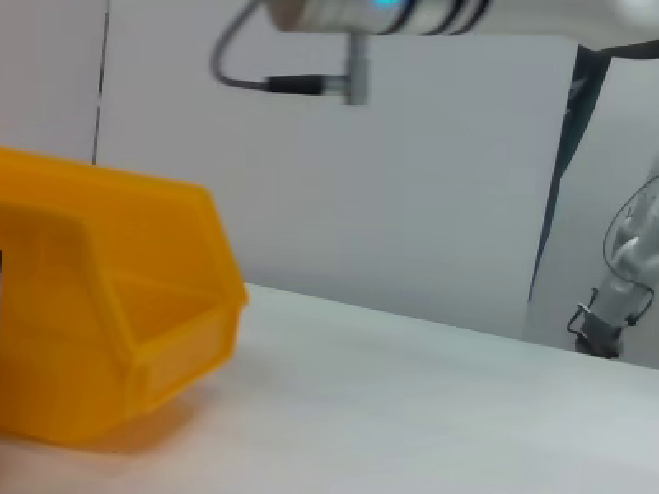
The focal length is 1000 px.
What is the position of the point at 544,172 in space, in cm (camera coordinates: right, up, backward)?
(18.1, 6.3, -85.7)

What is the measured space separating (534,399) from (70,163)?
33.7cm

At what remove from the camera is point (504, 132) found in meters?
0.86

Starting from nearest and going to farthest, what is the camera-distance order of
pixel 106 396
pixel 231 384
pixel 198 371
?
pixel 106 396 < pixel 198 371 < pixel 231 384

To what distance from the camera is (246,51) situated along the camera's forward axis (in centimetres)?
86.8

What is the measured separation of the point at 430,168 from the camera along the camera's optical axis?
86.9 cm

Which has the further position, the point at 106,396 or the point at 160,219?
the point at 160,219

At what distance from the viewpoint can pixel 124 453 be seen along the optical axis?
19.56 inches

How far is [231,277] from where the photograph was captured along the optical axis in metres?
0.58

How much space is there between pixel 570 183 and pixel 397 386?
74.99 inches

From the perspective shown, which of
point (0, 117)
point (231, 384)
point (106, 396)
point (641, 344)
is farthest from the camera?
point (641, 344)

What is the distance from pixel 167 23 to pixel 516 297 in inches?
15.19

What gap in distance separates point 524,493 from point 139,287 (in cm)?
24.6

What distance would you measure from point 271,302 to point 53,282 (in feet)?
1.18

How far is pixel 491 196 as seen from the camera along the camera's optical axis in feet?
2.84

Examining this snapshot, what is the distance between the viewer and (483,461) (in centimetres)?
55.6

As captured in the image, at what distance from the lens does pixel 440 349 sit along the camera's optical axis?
2.459 ft

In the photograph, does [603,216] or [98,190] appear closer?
[98,190]

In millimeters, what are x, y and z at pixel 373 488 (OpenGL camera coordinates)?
(22, -120, -502)

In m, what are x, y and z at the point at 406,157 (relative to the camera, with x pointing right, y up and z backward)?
(0.066, 0.078, -0.869)

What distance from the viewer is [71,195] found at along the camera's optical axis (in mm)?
594

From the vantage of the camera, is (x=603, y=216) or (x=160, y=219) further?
(x=603, y=216)

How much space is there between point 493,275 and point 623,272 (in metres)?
1.17
